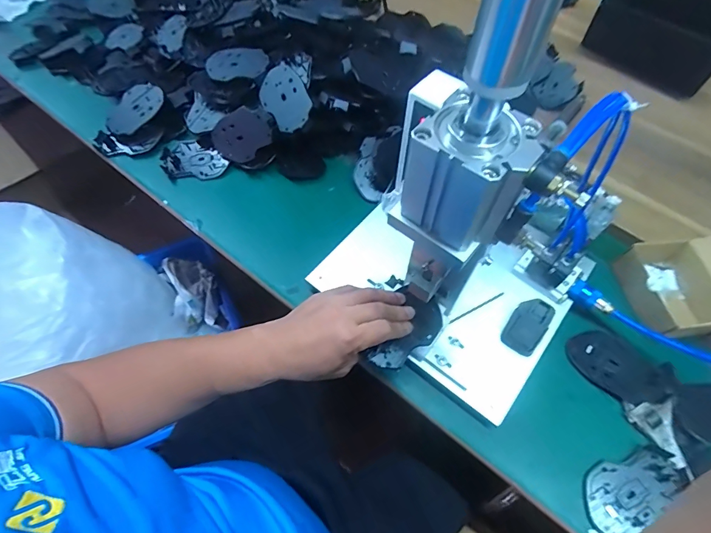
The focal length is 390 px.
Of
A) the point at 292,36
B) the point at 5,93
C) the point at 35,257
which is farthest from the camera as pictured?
the point at 5,93

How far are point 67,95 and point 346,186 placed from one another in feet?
1.993

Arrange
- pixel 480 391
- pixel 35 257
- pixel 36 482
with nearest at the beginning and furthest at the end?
pixel 36 482 < pixel 480 391 < pixel 35 257

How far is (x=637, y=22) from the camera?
2.626ft

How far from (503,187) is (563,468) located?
38.9 cm

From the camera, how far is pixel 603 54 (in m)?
0.849

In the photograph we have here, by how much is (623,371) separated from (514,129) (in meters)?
0.415

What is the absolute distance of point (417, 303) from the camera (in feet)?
1.581

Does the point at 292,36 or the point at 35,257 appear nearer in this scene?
the point at 292,36

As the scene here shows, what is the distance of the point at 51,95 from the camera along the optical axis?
31.13 inches

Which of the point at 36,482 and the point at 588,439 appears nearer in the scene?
the point at 36,482

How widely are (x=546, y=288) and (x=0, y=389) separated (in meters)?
0.578

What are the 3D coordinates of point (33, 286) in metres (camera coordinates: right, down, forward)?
(-0.558, 0.035, 0.678)

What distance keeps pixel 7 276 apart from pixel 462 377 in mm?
780

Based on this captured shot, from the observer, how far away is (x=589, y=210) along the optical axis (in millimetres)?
504

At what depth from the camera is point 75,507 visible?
0.791ft

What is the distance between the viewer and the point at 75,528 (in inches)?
9.08

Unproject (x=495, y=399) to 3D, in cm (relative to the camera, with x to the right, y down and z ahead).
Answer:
(16.5, 15.6, 46.1)

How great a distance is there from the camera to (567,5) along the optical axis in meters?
0.928

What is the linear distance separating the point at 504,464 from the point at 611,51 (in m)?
0.878

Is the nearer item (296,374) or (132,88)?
(296,374)

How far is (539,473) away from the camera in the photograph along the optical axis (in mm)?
454

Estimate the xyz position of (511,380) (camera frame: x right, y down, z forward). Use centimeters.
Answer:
(18.9, 13.8, 47.4)
